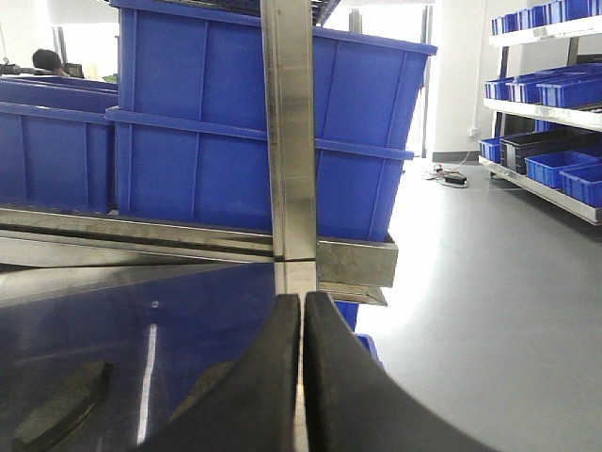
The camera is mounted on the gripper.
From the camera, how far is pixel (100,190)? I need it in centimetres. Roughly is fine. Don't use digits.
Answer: Seventy-eight centimetres.
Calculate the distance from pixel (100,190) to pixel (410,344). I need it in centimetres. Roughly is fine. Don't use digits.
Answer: One hundred sixty-three centimetres.
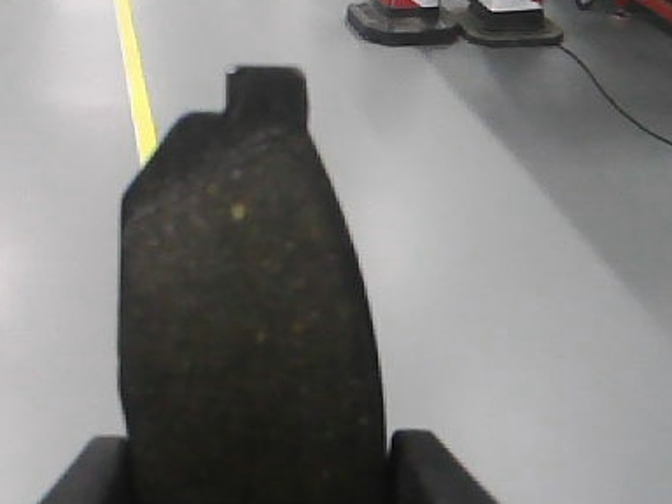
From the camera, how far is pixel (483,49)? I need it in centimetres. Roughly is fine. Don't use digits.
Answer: Three hundred twenty centimetres.
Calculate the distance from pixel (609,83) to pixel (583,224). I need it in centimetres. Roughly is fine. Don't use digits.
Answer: Ninety-nine centimetres.
